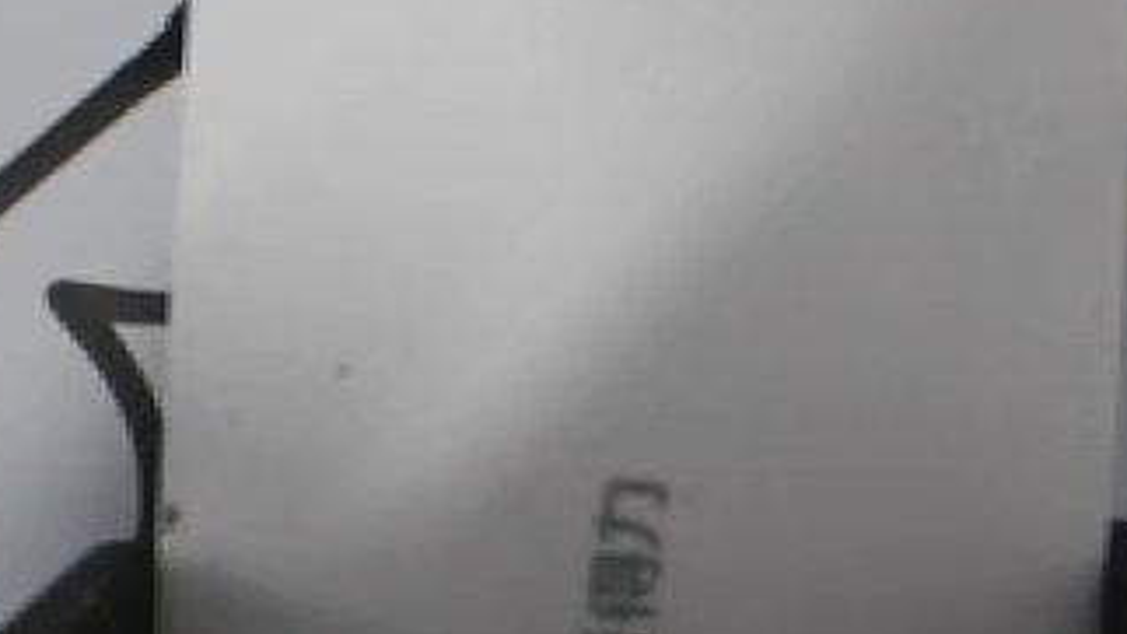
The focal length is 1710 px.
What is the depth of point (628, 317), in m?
0.105
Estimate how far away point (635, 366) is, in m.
0.105
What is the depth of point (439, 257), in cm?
10.6
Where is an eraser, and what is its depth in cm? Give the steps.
Pixel: (638, 418)
Edge pixels: (164, 403), (1112, 441)
Apparent span = √((1112 - 164)² + (441 - 403)²) = 949 px
Actual span ≈ 5.9 cm
Distance = focal length × actual span / apparent span = 1710 × 5.9 / 949 = 10.6 cm
